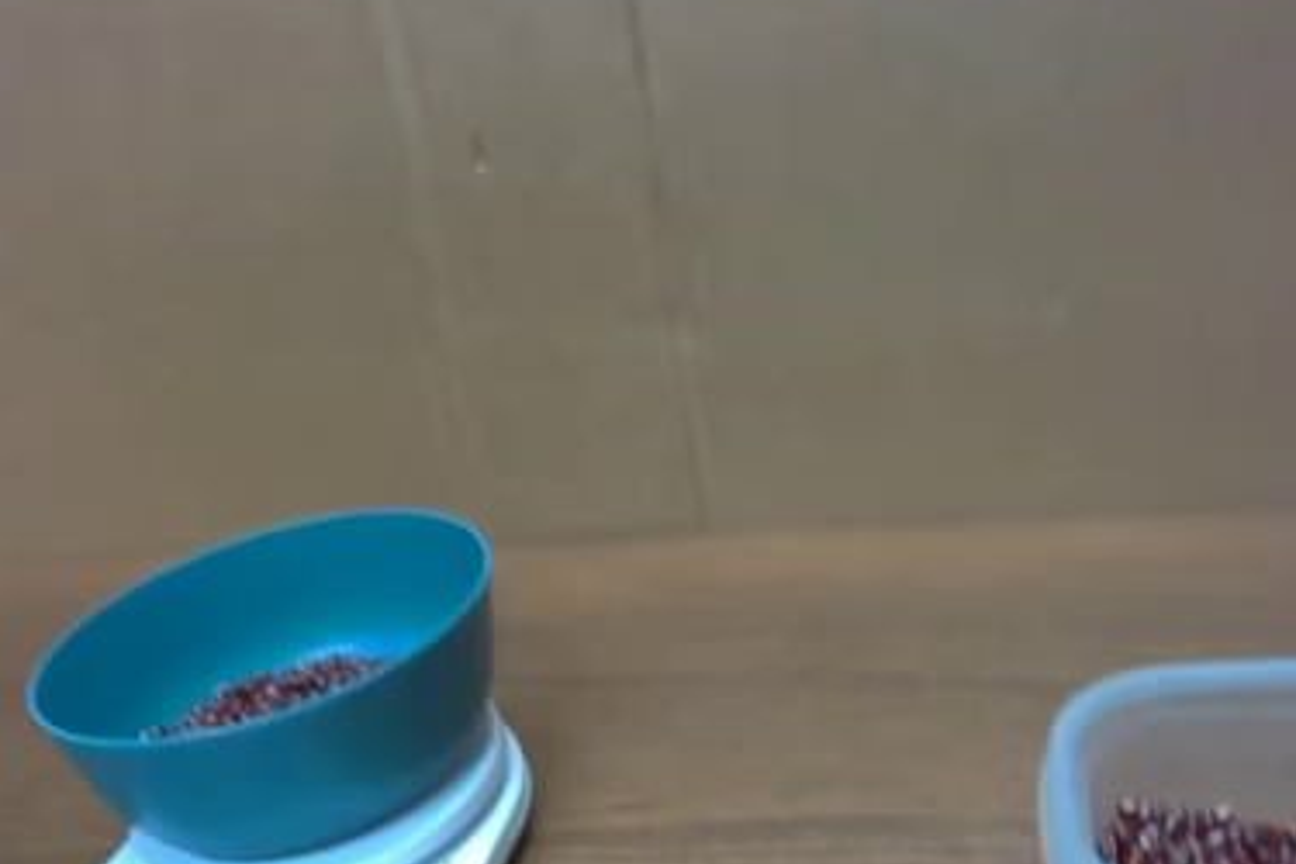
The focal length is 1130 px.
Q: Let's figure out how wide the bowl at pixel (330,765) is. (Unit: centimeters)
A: That'd be about 13.6 cm.
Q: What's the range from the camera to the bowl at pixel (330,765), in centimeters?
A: I'd say 35.3 cm.
